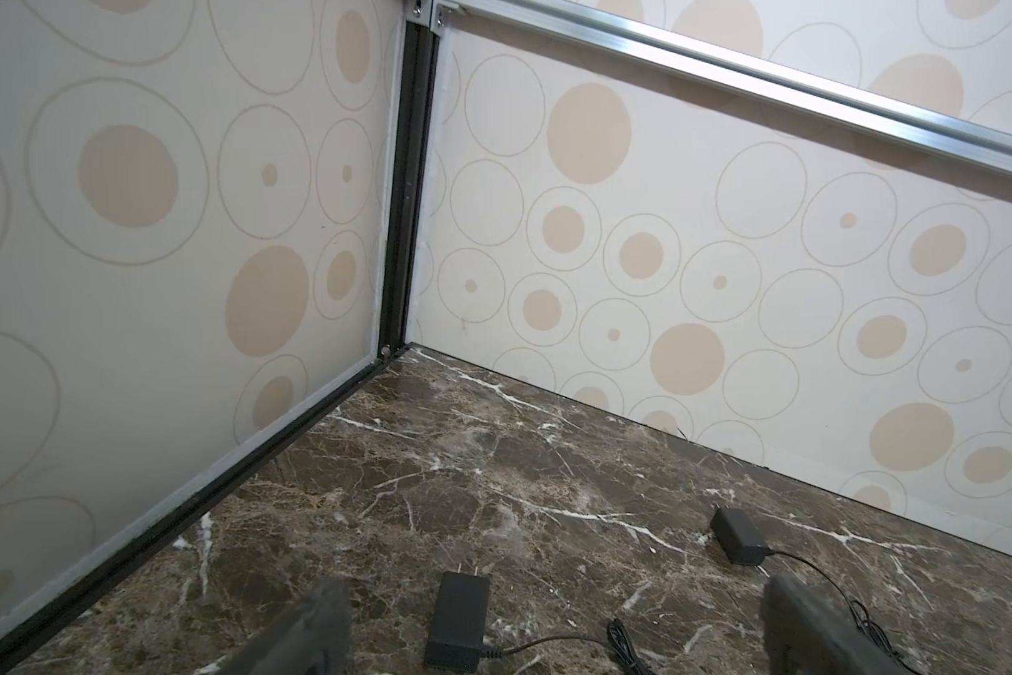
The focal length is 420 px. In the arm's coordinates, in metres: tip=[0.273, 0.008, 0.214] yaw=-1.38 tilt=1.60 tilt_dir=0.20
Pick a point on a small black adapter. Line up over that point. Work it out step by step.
Small black adapter: pixel (461, 604)
Spot straight below the gripper: below the picture
Gap right in the picture ≈ -0.009 m
Gap up in the picture ≈ 0.132 m
Picture right, in the arm's axes = (cos(yaw), sin(yaw)) = (cos(-1.38), sin(-1.38)) = (0.190, -0.982)
Picture up, in the arm's axes = (-sin(yaw), cos(yaw)) = (0.982, 0.190)
Move = gap right × picture right + gap up × picture up = -0.009 × (0.190, -0.982) + 0.132 × (0.982, 0.190) = (0.128, 0.034) m
Target = tip + move = (0.273, 0.008) + (0.128, 0.034) = (0.401, 0.042) m
Length of the move = √(0.128² + 0.034²) = 0.132 m
Lined up before the move (within 0.02 m)? 0.132 ≥ 0.02, so no
